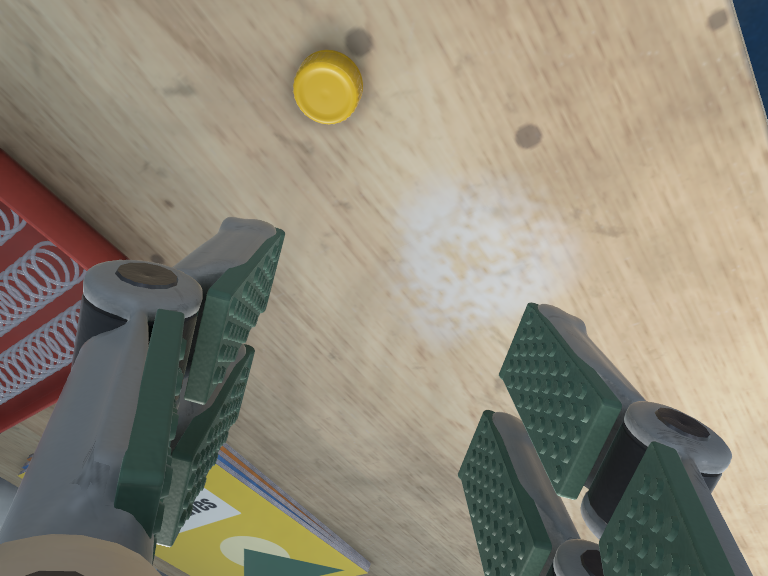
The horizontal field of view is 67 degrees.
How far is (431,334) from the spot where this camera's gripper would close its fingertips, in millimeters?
251

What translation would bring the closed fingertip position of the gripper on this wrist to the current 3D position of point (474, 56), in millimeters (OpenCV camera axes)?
(42, -126, 134)

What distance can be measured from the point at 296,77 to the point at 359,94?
0.03 meters

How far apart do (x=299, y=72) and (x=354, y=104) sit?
0.03 m

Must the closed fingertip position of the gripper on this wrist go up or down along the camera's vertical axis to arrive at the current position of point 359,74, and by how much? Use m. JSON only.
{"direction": "up", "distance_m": 0.122}

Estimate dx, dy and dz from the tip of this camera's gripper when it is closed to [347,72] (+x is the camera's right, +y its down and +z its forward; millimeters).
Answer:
(-15, -119, 133)

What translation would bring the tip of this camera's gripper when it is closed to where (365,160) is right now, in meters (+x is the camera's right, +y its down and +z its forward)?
(-0.008, -0.088, 0.174)

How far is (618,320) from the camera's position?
1.149 ft

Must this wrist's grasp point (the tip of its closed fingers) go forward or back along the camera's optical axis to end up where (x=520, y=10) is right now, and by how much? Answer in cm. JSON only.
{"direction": "forward", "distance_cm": 12.0}

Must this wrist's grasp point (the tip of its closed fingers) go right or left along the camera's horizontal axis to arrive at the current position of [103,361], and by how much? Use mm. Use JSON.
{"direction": "left", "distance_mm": 32}

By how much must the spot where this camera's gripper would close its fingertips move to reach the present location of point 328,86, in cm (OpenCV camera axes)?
(-2.4, -11.4, 13.7)

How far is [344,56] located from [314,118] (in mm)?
31

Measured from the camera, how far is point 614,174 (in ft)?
0.95

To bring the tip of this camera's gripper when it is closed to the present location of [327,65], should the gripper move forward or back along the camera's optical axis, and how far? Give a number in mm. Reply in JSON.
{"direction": "forward", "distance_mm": 131}

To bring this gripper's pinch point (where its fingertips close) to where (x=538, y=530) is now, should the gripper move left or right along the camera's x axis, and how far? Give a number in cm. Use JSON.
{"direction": "right", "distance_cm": 3.0}

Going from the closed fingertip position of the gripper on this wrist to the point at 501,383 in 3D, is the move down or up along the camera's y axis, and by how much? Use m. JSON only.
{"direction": "down", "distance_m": 0.042}

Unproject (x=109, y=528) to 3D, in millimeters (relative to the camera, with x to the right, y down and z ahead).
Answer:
(-23, 20, 48)

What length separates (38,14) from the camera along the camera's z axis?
27.2cm

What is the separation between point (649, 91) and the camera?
0.26 meters

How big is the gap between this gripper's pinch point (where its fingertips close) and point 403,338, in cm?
25.5
